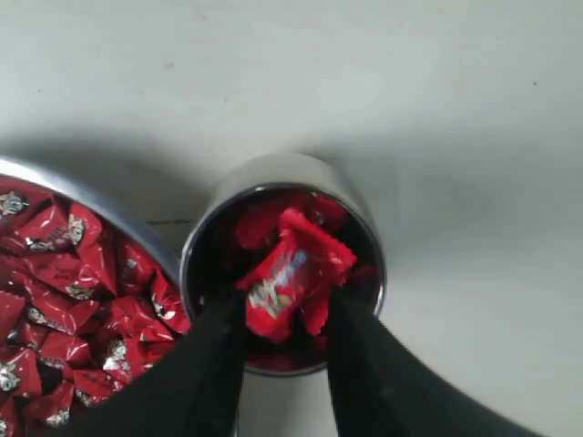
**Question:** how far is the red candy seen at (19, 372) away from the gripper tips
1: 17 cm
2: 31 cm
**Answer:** 1

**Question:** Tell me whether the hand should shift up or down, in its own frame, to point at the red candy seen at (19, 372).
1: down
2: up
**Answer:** 1

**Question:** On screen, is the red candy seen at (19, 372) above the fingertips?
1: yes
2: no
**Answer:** 2

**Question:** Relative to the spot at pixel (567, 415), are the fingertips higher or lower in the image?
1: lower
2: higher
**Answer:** 2

